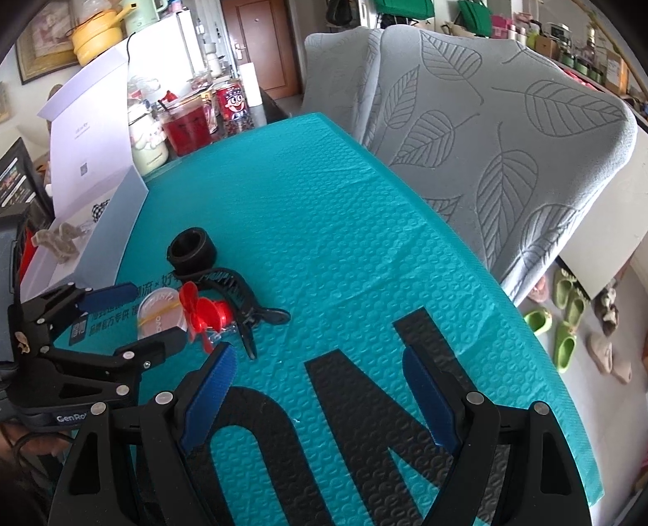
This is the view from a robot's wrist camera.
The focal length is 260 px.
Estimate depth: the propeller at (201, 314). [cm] The propeller at (201, 314) lies at roughly 14.4 centimetres from the camera.
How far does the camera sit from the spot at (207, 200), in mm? The range from the camera to the spot at (207, 200) is 273 millimetres.
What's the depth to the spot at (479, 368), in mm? The distance from the camera to the spot at (479, 368) is 122 millimetres.
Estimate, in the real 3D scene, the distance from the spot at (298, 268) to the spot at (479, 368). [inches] The distance of the spot at (298, 268) from the spot at (479, 368) is about 5.7 inches.
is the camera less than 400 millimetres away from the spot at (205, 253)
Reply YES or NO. YES.
